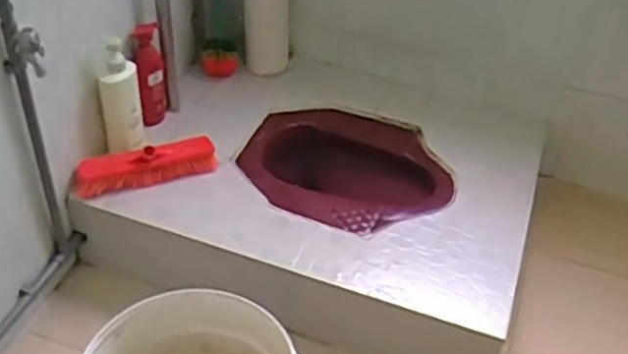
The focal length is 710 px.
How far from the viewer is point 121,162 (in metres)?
1.436

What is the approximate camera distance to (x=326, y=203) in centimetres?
148.8

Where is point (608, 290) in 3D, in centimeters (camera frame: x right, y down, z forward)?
(66.3, 25.6, 158.5)

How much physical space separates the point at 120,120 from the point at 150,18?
0.221 metres

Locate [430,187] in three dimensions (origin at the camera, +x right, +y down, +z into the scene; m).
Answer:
(0.268, 0.024, 1.619)

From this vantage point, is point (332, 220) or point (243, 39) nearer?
point (332, 220)

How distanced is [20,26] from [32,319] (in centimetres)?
61.7

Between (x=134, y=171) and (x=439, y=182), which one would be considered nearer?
(x=134, y=171)

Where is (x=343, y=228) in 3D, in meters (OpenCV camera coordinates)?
(0.061, 0.106, 1.466)

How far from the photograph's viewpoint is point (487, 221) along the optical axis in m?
1.509

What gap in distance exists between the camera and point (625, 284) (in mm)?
1595

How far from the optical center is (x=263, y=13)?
172.8 centimetres

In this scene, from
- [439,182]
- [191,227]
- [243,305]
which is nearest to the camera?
[243,305]

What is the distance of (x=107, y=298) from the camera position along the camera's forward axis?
1598mm

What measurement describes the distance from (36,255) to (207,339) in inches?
18.19

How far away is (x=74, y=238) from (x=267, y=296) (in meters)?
0.434

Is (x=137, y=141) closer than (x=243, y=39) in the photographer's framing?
Yes

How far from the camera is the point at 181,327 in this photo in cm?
112.3

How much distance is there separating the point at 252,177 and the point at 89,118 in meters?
0.357

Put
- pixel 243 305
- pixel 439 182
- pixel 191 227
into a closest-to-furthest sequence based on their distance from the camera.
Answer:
1. pixel 243 305
2. pixel 191 227
3. pixel 439 182

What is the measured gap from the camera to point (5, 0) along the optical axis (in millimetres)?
1078

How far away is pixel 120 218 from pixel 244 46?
0.587m

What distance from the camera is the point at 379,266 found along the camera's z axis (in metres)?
1.390
